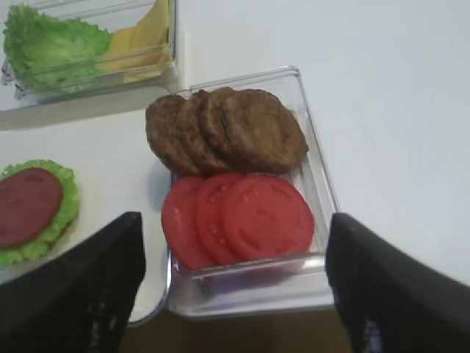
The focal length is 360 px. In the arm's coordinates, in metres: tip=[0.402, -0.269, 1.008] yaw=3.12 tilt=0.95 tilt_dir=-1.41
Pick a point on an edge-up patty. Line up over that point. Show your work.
Edge-up patty: at (263, 132)
Going straight down, the gripper lands at: (295, 324)
Error right in the picture ≈ -0.010 m
Error up in the picture ≈ 0.155 m
Picture right, in the arm's axes = (cos(yaw), sin(yaw)) = (cos(3.12), sin(3.12)) = (-1.000, 0.022)
Picture up, in the arm's axes = (-sin(yaw), cos(yaw)) = (-0.022, -1.000)
Move = error right × picture right + error up × picture up = -0.010 × (-1.000, 0.022) + 0.155 × (-0.022, -1.000) = (0.007, -0.155) m
New position = tip + move = (0.402, -0.269) + (0.007, -0.155) = (0.409, -0.424) m
Distance to move = √(0.007² + (-0.155)²) = 0.155 m
Lined up before moving (within 0.02 m)? 0.155 ≥ 0.02, so no
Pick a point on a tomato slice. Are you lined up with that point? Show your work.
Tomato slice: at (268, 222)
Going straight down, the gripper lands at: (295, 324)
Error right in the picture ≈ -0.013 m
Error up in the picture ≈ 0.073 m
Picture right, in the arm's axes = (cos(yaw), sin(yaw)) = (cos(3.12), sin(3.12)) = (-1.000, 0.022)
Picture up, in the arm's axes = (-sin(yaw), cos(yaw)) = (-0.022, -1.000)
Move = error right × picture right + error up × picture up = -0.013 × (-1.000, 0.022) + 0.073 × (-0.022, -1.000) = (0.011, -0.073) m
New position = tip + move = (0.402, -0.269) + (0.011, -0.073) = (0.413, -0.342) m
Distance to move = √(0.011² + (-0.073)²) = 0.074 m
Lined up (within 0.02 m)? 0.074 ≥ 0.02, so no
